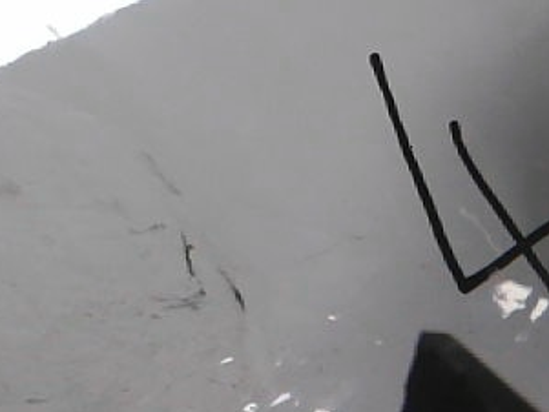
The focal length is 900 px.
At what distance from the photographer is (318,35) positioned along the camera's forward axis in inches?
9.92

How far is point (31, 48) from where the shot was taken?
0.22 meters

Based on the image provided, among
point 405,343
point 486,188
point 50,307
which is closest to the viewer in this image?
point 50,307

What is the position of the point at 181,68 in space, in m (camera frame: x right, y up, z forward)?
(-0.025, 0.037, 0.236)

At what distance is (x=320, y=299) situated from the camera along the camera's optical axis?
0.23m

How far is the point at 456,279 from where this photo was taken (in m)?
0.24

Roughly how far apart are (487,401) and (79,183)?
0.465 ft

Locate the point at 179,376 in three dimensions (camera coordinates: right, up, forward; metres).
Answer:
(-0.022, -0.040, 0.214)

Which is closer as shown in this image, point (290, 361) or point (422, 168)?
point (290, 361)

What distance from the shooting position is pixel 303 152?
0.24m

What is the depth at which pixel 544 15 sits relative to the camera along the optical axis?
10.97 inches

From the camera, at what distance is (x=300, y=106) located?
24.4cm

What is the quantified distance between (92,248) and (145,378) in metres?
0.03

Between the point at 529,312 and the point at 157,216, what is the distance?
4.03 inches

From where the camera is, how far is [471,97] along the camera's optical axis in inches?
10.33

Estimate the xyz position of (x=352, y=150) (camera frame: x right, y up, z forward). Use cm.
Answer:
(2.1, 1.5, 24.5)

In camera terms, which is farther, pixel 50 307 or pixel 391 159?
pixel 391 159

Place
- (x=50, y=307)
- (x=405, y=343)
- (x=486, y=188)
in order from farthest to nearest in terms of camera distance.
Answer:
1. (x=486, y=188)
2. (x=405, y=343)
3. (x=50, y=307)

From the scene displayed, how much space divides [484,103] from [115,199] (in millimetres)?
111

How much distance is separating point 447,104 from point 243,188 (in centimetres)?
6.7

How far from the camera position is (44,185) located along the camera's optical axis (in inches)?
8.48

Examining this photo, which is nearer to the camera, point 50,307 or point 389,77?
point 50,307
